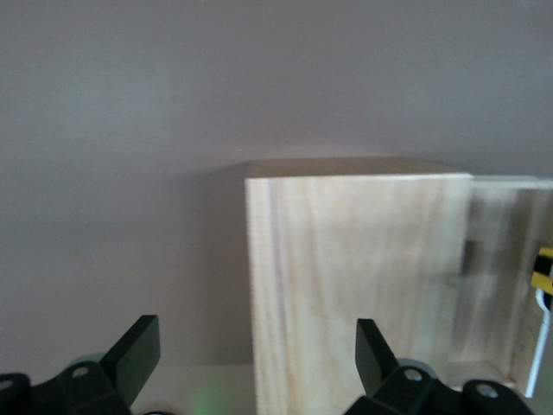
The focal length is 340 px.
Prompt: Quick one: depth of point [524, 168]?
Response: approx. 23.6 in

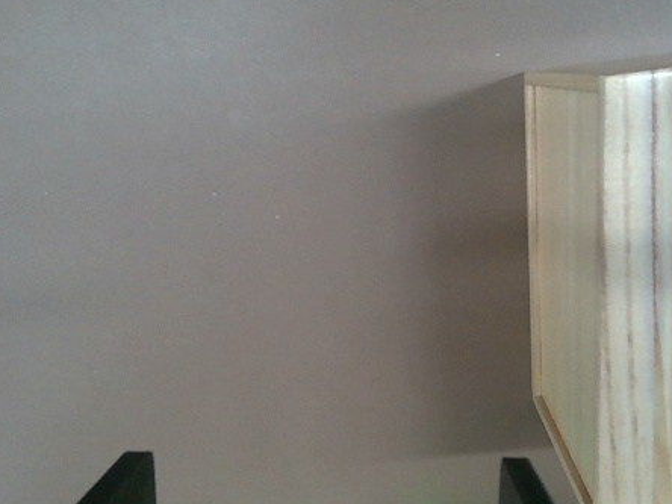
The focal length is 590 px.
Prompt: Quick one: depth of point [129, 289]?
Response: approx. 24.8 in

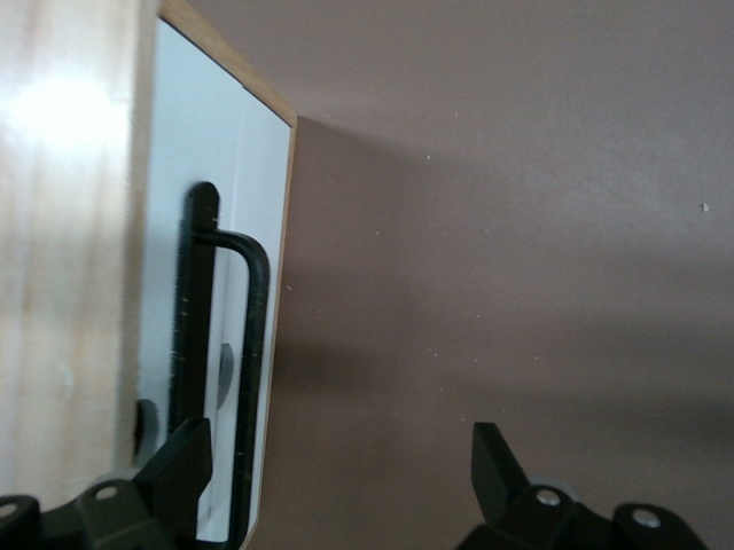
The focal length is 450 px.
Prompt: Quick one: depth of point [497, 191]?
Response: approx. 13.3 in

